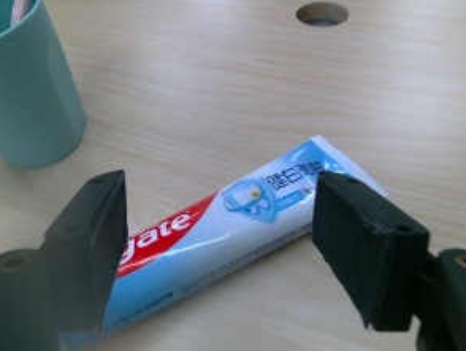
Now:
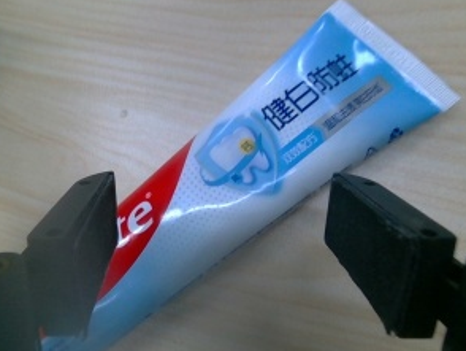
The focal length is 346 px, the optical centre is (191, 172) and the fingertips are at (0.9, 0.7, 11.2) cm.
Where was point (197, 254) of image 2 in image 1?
[215, 252]
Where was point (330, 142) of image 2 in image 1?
[308, 200]
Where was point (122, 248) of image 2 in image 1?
[165, 237]
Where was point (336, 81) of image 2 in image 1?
[313, 172]
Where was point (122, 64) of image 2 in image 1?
[176, 150]
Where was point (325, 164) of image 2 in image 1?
[305, 212]
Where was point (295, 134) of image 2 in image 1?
[286, 193]
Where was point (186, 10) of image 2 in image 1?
[222, 128]
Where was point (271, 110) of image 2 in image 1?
[273, 179]
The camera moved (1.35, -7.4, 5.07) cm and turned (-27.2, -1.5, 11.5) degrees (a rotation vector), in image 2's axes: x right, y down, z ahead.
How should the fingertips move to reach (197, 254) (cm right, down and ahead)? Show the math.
Match in image 1: (215, 252)
Lens distortion: small
Without the rotation = (215, 252) rotated by (27.2, 1.5, -11.5) degrees = (223, 78)
Disparity in y = 78 − 254 = -176 px
Pixels from centre = 78 − 172 = -94 px
Depth = (focal length × move down − pixels from centre × move ahead) / disparity = (346 × (-7.4) − (-94) × 5.07) / (-176) = (-2560.4 − (-476.58)) / (-176) = -2083.82 / (-176) = 11.8 cm
Right of the camera = (x − centre x) × depth / focal length = (197 − 191) × 11.8 / 346 = 0.2 cm
Down from the camera = (y − centre y) × depth / focal length = (254 − 172) × 11.8 / 346 = 2.8 cm
From the fingertips = (right, down, depth) − fingertips = (0.2, 2.8, 11.8) − (0.9, 0.7, 11.2) = (-0.7, 2.1, 0.6) cm
Between the fingers? no
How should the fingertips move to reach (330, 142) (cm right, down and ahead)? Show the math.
Match in image 1: (308, 200)
Lens distortion: small
Without the rotation = (308, 200) rotated by (27.2, 1.5, -11.5) degrees = (316, 0)
Disparity in y = 0 − 142 = -142 px
Pixels from centre = 0 − 172 = -172 px
Depth = (focal length × move down − pixels from centre × move ahead) / disparity = (346 × (-7.4) − (-172) × 5.07) / (-142) = (-2560.4 − (-872.04)) / (-142) = -1688.36 / (-142) = 11.9 cm
Right of the camera = (x − centre x) × depth / focal length = (330 − 191) × 11.9 / 346 = 4.8 cm
Down from the camera = (y − centre y) × depth / focal length = (142 − 172) × 11.9 / 346 = -1.0 cm
From the fingertips = (right, down, depth) − fingertips = (4.8, -1.0, 11.9) − (0.9, 0.7, 11.2) = (3.9, -1.7, 0.7) cm
Between the fingers? maybe
